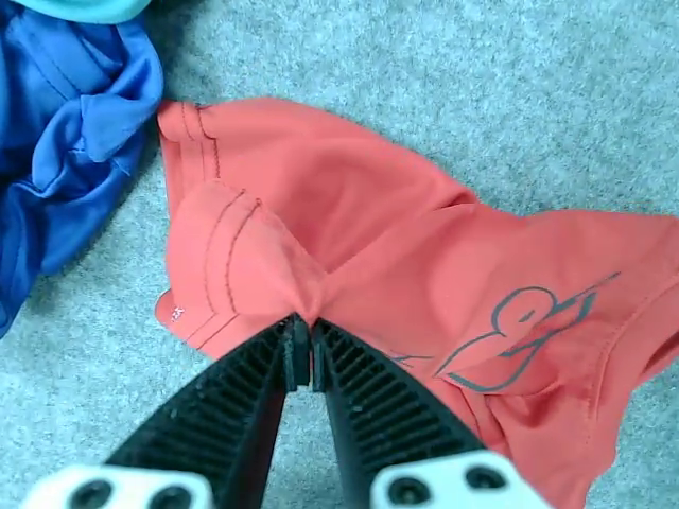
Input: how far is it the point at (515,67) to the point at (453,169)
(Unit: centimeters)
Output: Approximately 5.3 cm.
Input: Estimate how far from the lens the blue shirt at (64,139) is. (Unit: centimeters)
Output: Estimated at 20.3 cm.
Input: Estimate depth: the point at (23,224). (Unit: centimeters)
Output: The depth is 21.6 cm.
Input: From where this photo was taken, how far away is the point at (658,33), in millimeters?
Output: I'd estimate 222 mm.
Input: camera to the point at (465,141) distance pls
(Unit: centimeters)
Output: I'd say 23.4 cm.
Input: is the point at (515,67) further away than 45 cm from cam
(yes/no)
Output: No
